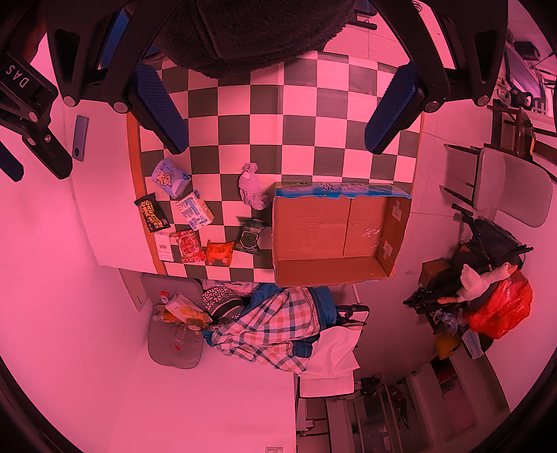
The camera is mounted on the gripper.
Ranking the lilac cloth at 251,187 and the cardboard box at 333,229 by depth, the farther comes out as the cardboard box.
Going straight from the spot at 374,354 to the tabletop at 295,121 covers one hundred twenty-one inches.
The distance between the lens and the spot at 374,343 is eighty-three inches.
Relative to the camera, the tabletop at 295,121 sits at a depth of nineteen inches.
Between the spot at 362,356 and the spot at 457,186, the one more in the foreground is the spot at 457,186.
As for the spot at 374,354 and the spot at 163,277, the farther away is the spot at 374,354.
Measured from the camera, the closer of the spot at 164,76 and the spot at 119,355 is the spot at 164,76.
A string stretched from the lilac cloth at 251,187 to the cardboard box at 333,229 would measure ten inches.
